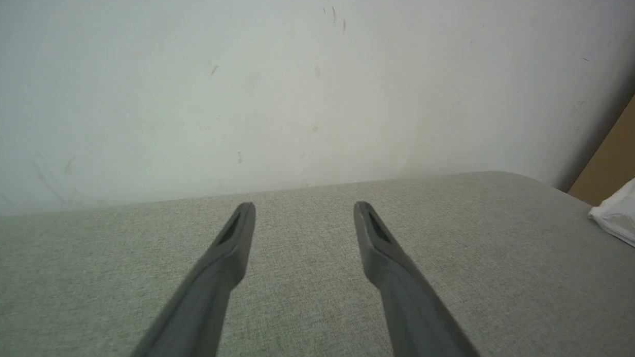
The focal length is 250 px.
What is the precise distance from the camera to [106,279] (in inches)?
7.03

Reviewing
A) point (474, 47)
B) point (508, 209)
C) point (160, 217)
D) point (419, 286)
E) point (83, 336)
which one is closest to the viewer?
point (419, 286)

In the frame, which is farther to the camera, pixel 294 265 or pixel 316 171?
pixel 316 171

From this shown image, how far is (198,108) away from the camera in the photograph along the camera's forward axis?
35.2 cm

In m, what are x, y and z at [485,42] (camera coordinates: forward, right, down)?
(0.471, 0.319, -0.259)

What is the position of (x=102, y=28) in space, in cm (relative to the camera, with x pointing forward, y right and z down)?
(26.9, -24.5, -17.2)

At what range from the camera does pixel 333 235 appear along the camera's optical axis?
24.1 cm

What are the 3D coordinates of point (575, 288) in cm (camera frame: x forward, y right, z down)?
(20.6, 21.6, 9.2)

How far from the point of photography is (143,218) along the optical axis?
0.813 ft

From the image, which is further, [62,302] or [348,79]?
[348,79]

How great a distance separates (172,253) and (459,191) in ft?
1.183

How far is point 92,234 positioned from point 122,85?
19.1 cm

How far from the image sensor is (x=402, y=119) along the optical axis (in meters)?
0.495

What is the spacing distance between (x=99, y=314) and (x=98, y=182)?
0.280 m

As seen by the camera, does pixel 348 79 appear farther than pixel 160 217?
Yes

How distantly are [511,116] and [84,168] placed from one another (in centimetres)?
85.4

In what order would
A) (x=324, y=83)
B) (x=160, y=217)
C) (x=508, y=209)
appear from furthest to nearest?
1. (x=324, y=83)
2. (x=508, y=209)
3. (x=160, y=217)

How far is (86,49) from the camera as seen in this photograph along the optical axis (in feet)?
0.896

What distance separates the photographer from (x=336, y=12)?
1.149 ft

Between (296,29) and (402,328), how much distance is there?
376 mm

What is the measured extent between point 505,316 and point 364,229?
0.166 meters

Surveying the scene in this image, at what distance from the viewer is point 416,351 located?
0.056 meters

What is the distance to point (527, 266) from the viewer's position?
0.225 metres
